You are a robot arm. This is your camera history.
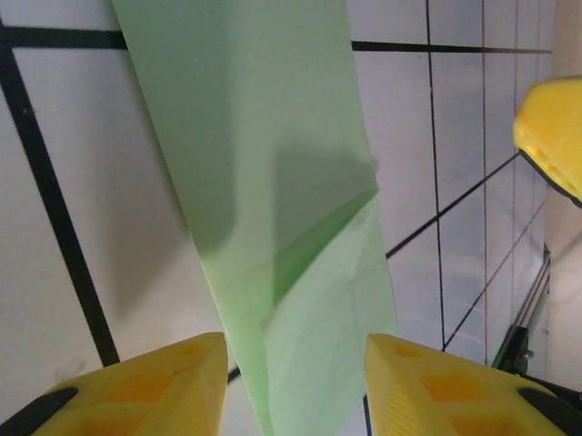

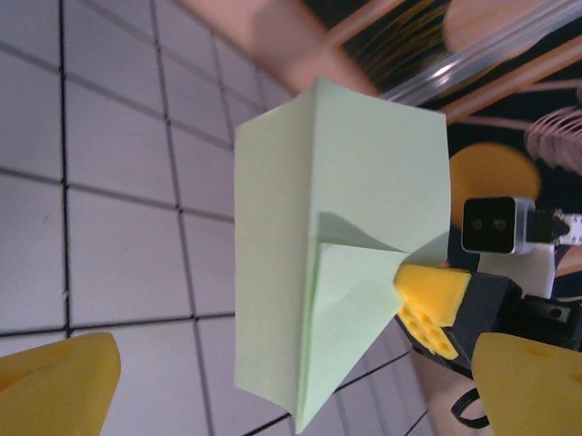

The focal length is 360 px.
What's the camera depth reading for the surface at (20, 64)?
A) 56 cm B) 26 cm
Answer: B
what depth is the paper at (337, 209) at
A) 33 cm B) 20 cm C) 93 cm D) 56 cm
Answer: B
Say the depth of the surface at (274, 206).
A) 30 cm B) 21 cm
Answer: B
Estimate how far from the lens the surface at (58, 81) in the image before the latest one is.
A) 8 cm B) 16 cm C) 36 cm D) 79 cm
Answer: A
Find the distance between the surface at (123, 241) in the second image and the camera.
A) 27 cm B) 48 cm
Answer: A
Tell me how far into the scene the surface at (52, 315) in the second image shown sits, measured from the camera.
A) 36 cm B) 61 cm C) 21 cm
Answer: C
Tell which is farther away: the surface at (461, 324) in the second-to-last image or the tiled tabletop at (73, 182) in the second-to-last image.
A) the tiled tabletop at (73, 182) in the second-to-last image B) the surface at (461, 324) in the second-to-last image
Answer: B
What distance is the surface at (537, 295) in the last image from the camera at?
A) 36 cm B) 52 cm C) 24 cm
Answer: C
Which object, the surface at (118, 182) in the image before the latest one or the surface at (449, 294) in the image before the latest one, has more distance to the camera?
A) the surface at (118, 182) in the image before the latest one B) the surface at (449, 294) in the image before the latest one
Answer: B
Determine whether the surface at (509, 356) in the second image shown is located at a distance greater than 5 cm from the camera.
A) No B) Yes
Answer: B
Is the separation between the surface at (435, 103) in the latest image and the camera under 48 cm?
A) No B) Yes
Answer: A
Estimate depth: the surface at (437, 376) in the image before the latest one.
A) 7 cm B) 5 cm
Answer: A
